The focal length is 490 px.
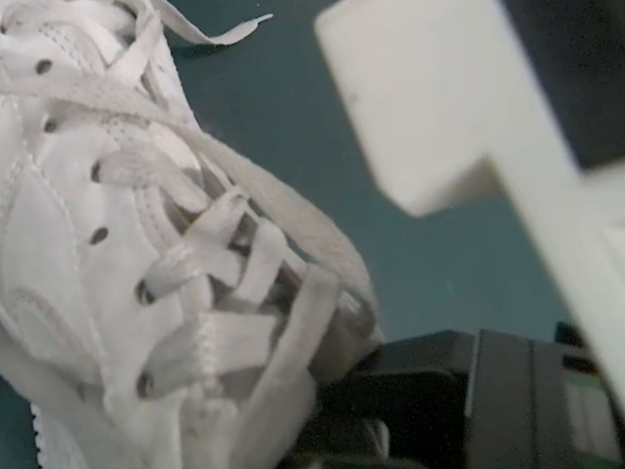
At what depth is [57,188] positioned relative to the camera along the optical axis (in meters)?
0.084

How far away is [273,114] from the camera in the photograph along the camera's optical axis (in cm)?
25.1

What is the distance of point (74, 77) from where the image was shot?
0.094 m

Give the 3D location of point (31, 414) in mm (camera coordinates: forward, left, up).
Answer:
(141, 87, -54)

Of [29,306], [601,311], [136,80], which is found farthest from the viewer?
[136,80]

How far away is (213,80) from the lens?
223mm

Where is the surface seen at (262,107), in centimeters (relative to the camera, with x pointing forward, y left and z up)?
(24.6, 2.5, 5.9)

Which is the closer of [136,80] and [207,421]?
[207,421]

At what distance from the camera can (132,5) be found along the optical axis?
11.8 cm

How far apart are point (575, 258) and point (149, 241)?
2.22 inches

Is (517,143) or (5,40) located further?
(5,40)

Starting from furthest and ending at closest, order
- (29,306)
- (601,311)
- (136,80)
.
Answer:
(136,80), (29,306), (601,311)

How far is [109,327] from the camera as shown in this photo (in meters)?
0.076

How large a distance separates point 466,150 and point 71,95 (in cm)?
7.1

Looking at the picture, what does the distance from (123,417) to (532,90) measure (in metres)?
0.066

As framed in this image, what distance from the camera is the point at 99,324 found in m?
0.077

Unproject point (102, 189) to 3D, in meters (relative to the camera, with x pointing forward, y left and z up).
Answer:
(0.085, 0.038, 0.008)

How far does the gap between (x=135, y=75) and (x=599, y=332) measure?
9.1cm

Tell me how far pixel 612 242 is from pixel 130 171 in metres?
0.067

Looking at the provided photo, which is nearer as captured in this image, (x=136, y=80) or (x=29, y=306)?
(x=29, y=306)

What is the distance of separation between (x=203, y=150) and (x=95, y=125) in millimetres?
22

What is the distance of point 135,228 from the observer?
0.082 m

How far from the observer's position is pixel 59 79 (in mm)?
92
